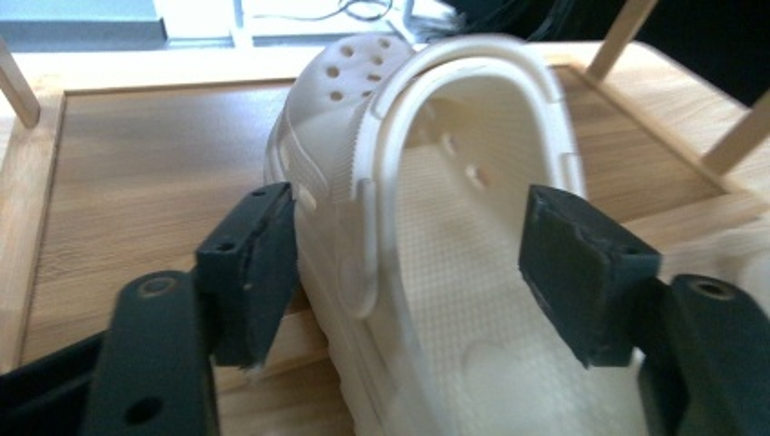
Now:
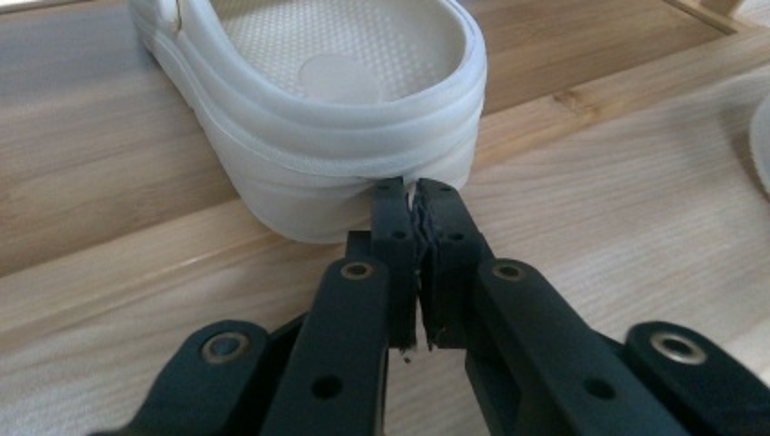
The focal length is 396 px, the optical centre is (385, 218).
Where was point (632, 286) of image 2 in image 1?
hidden
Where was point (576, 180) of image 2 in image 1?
hidden
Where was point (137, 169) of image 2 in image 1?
hidden
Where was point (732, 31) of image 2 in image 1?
[725, 192]
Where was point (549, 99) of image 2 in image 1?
hidden
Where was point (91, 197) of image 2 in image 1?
hidden
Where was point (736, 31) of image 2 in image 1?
[728, 192]
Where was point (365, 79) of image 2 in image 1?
[459, 210]
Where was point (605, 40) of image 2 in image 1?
[629, 185]
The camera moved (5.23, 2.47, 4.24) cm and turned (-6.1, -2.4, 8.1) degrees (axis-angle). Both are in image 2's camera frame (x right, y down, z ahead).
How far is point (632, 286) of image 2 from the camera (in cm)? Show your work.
Match in image 1: hidden, so can't triangulate
Depth by eye: about 13.9 cm
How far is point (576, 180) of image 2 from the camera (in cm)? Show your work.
Match in image 1: hidden, so can't triangulate
Depth by eye: about 16.8 cm
